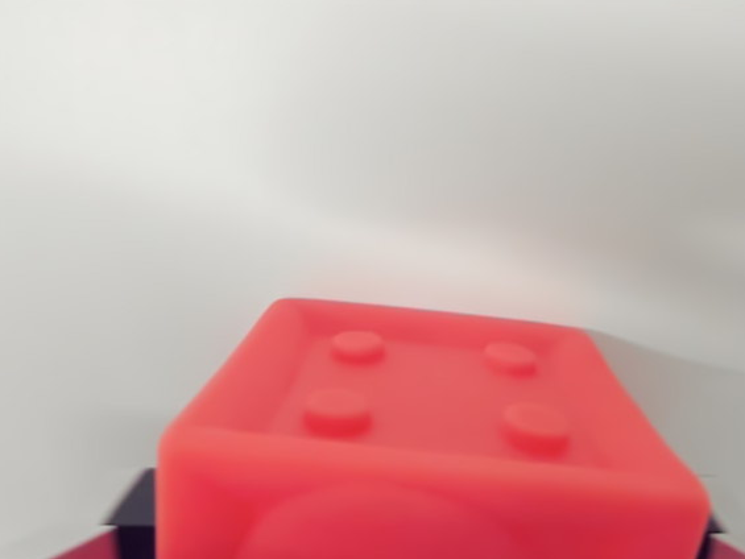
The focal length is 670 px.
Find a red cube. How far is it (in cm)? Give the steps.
Pixel: (383, 467)
Opposite edges: (160, 464), (682, 464)
Apparent span = 682 - 160 = 522 px
Real span ~ 5.8 cm
Distance from the camera = focal length * real span / apparent span = 670 * 5.8 / 522 = 7.4 cm
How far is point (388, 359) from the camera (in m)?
0.10
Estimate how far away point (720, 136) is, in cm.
10.4
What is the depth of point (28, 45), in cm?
10.0
